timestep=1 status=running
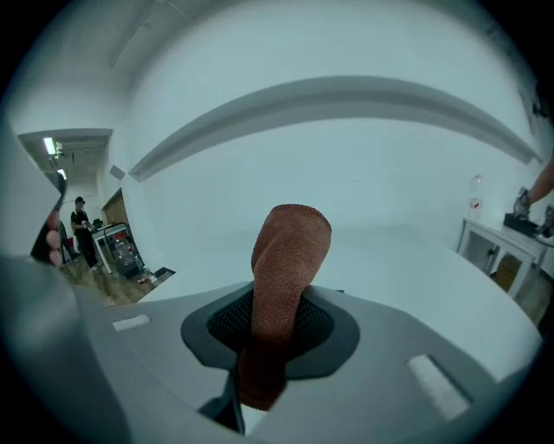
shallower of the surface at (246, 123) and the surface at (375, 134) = the surface at (375, 134)
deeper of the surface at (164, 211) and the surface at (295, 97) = the surface at (164, 211)
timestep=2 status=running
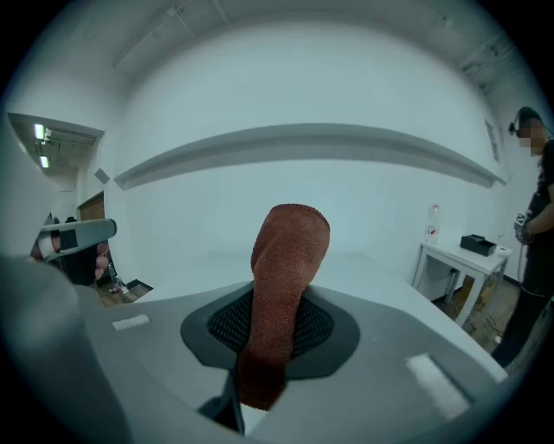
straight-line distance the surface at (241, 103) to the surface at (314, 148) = 51.1 cm
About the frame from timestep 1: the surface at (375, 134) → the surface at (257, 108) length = 64.4 cm
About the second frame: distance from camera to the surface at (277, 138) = 73.8 cm
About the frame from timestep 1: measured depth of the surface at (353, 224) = 63.6 cm
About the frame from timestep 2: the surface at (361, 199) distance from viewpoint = 71.9 cm
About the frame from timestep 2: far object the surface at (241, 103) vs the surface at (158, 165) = the surface at (158, 165)
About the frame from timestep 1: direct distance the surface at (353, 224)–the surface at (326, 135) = 47.4 cm
